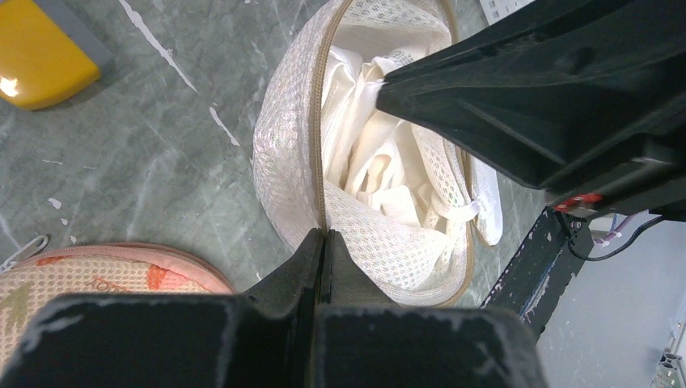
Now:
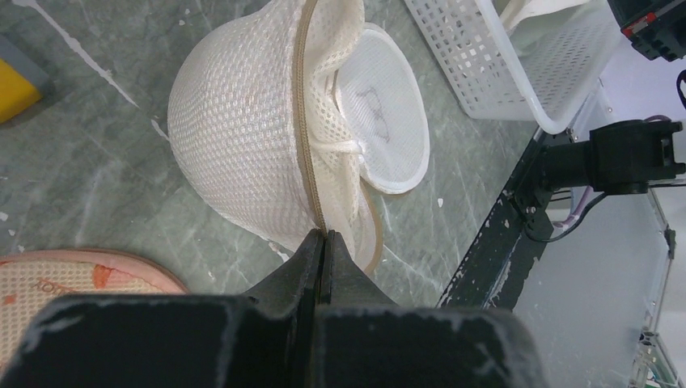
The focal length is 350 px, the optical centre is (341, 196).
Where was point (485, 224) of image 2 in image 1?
[528, 236]
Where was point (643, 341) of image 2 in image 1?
[664, 363]
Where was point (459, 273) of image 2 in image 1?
[498, 286]
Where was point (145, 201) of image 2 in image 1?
[198, 195]
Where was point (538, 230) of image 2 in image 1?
[579, 246]
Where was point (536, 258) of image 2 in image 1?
[574, 274]
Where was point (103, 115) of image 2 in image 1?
[162, 99]
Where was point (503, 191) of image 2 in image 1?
[549, 203]
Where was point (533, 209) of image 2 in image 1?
[578, 224]
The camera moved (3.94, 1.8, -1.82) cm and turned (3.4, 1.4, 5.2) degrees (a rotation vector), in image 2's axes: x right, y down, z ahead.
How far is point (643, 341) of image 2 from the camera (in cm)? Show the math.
In image 1: (664, 363)
Lens distortion: small
Corrected for the turn = (664, 363) rotated by (-3.4, -1.4, -5.2) degrees = (672, 355)
Parallax in x = 672 - 643 = 29 px
Pixels from centre = 672 - 341 = 331 px
Depth = (focal length × move right - pixels from centre × move ahead) / parallax = (350 × 3.94 - 331 × (-1.82)) / 29 = (1379 - (-602.42)) / 29 = 1981.42 / 29 = 68.3 cm
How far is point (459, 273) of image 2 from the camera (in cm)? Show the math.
In image 1: (498, 286)
Lens distortion: small
Corrected for the turn = (498, 286) rotated by (-3.4, -1.4, -5.2) degrees = (499, 293)
Parallax in x = 499 - 459 = 40 px
Pixels from centre = 499 - 341 = 158 px
Depth = (focal length × move right - pixels from centre × move ahead) / parallax = (350 × 3.94 - 158 × (-1.82)) / 40 = (1379 - (-287.56)) / 40 = 1666.56 / 40 = 41.7 cm
